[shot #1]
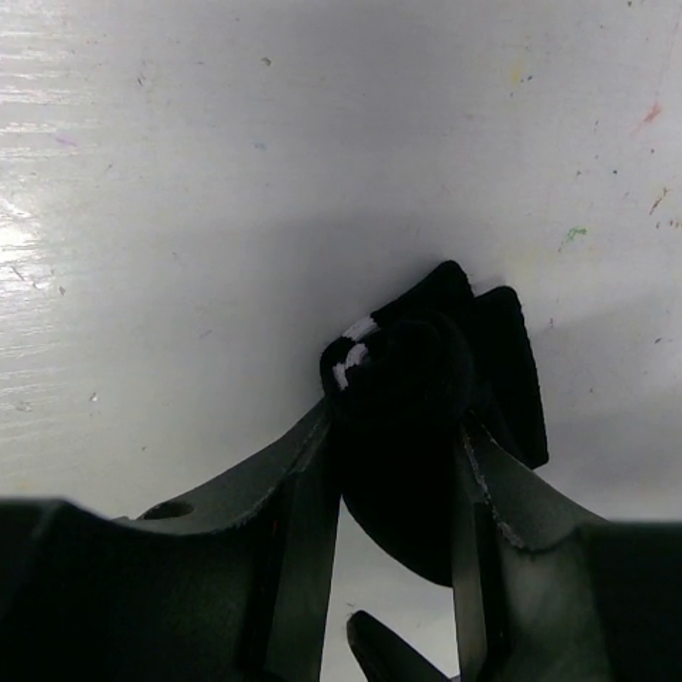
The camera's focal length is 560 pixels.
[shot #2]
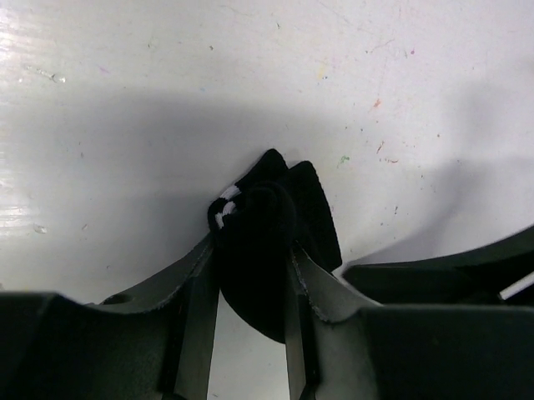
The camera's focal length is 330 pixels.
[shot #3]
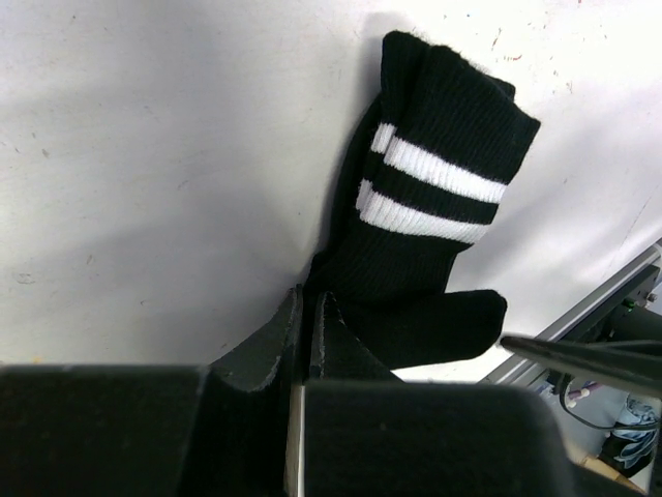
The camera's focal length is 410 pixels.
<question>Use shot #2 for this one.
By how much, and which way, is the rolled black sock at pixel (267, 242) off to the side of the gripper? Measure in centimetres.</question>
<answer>Right by 0.7 centimetres</answer>
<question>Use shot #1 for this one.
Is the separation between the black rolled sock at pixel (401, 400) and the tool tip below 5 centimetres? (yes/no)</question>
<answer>Yes</answer>
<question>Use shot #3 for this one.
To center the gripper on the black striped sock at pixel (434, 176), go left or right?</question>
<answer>Right</answer>
